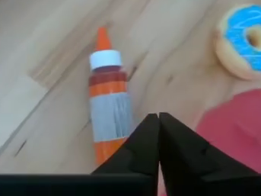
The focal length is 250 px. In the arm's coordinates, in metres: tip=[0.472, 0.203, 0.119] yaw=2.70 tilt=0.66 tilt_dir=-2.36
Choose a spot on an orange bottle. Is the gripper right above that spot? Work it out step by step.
Orange bottle: pixel (108, 100)
Spot straight below the gripper: (121, 135)
Offset right in the picture: about -0.012 m
Offset up in the picture: about 0.028 m
Picture right, in the arm's axes = (cos(yaw), sin(yaw)) = (cos(2.70), sin(2.70)) = (-0.904, 0.427)
Picture up, in the arm's axes = (-sin(yaw), cos(yaw)) = (-0.427, -0.904)
Move = offset right * picture right + offset up * picture up = -0.012 * (-0.904, 0.427) + 0.028 * (-0.427, -0.904) = (-0.001, -0.030) m
Target = tip + move = (0.472, 0.203) + (-0.001, -0.030) = (0.471, 0.173) m
Distance to move = sqrt((-0.001)^2 + (-0.030)^2) = 0.030 m
Lined up (within 0.02 m)? 0.030 >= 0.02, so no
